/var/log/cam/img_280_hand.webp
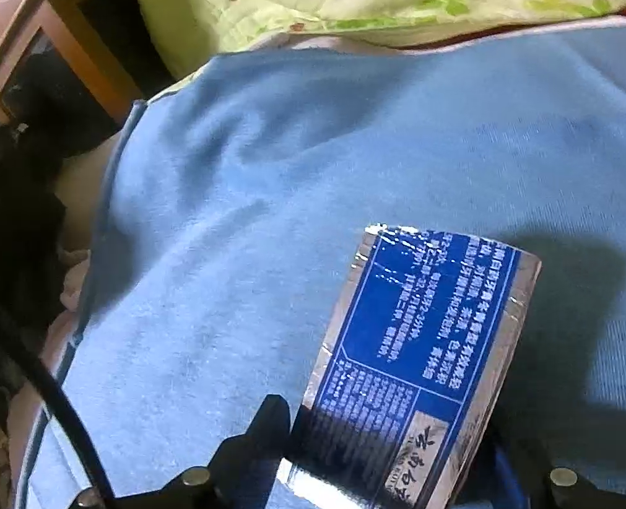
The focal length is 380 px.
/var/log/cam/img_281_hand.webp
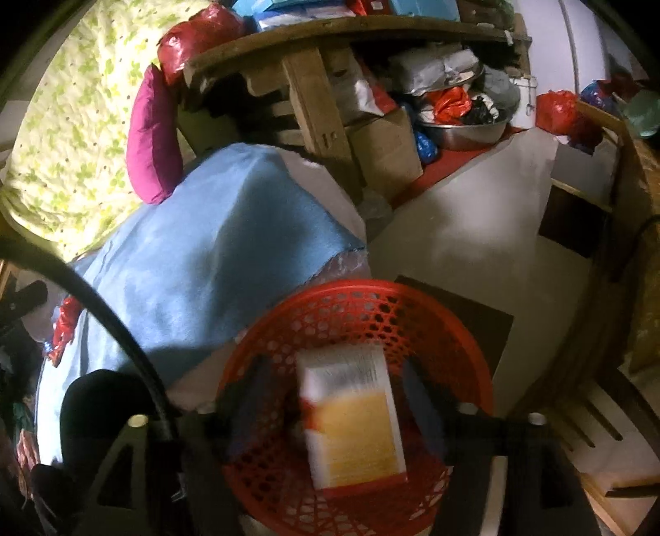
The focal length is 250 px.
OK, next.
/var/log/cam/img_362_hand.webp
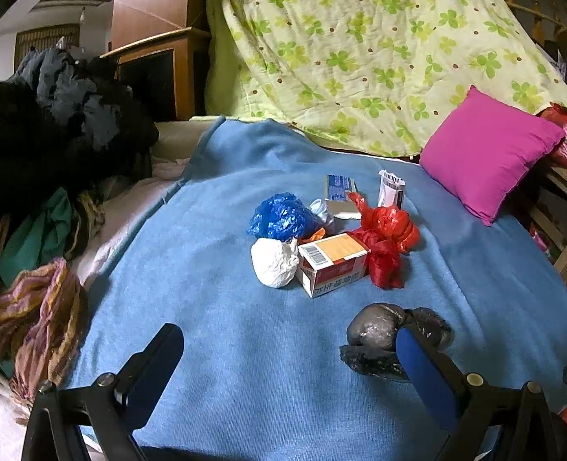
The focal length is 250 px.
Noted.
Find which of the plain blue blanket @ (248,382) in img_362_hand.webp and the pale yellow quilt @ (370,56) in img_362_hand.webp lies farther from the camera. pale yellow quilt
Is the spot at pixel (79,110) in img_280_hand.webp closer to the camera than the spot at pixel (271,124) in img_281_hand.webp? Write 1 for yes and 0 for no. 1
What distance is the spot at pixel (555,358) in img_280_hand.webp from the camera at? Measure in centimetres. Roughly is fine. 11
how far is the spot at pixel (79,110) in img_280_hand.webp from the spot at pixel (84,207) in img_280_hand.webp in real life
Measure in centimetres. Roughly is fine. 34
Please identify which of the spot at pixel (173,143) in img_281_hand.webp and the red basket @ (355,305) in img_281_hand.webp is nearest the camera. red basket @ (355,305) in img_281_hand.webp
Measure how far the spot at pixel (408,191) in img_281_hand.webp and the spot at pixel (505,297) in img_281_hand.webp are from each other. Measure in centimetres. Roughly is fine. 54
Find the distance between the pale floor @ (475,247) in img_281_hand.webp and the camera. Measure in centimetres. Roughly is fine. 64
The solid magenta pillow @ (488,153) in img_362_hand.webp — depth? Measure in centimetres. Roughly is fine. 44
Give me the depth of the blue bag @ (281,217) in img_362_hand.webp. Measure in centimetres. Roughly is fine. 34
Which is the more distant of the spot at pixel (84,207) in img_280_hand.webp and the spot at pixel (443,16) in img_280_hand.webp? spot at pixel (84,207) in img_280_hand.webp
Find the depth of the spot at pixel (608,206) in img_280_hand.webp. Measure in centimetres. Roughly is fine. 13
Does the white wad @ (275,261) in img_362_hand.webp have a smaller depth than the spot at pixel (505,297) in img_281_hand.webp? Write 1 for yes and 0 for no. 1
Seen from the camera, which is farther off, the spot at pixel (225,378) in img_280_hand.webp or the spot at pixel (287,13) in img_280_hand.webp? spot at pixel (287,13) in img_280_hand.webp
